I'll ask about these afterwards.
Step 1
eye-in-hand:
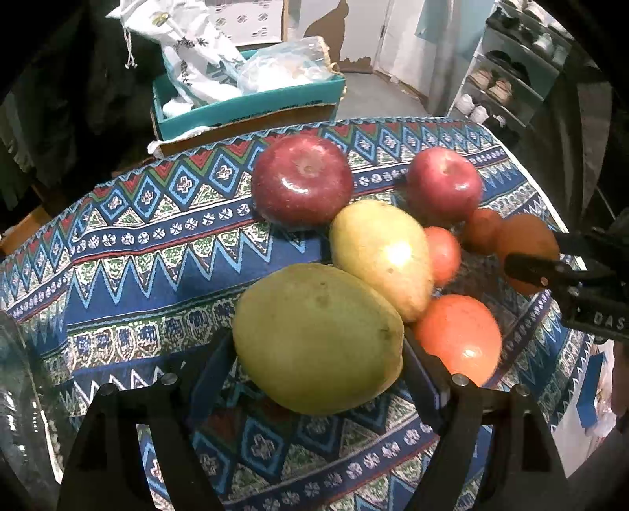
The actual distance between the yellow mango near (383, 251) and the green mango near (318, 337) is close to 6.3 cm.
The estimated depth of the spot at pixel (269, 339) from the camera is 8.6 cm.
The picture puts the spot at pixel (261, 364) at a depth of 8.6 cm.
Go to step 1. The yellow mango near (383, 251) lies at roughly 12.3 cm from the camera.
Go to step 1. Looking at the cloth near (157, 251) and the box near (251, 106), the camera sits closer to the cloth.
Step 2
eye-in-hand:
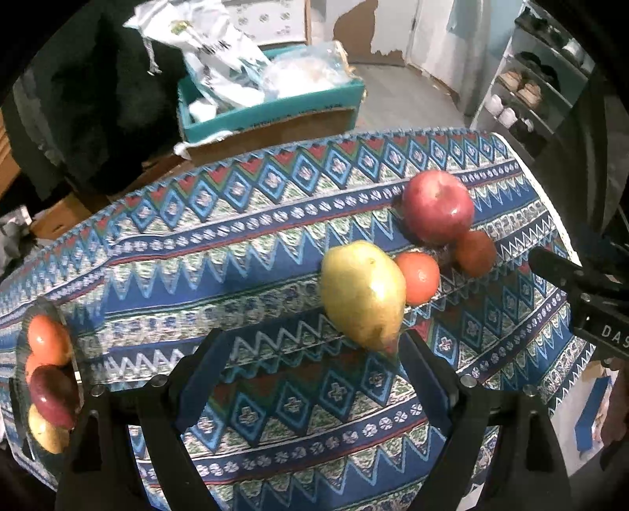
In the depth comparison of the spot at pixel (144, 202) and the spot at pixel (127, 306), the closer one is the spot at pixel (127, 306).
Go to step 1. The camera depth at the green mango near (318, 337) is 8.3 cm.
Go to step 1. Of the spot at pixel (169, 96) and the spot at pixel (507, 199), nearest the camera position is the spot at pixel (507, 199).
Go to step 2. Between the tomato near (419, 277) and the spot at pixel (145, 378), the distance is 23.7 cm.
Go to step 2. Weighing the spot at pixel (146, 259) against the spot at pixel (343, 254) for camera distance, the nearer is the spot at pixel (343, 254).
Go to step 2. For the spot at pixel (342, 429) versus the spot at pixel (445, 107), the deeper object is the spot at pixel (445, 107).
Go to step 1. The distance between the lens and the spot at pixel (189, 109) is 33.3 cm.
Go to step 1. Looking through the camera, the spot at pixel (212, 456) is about 9.9 cm away.
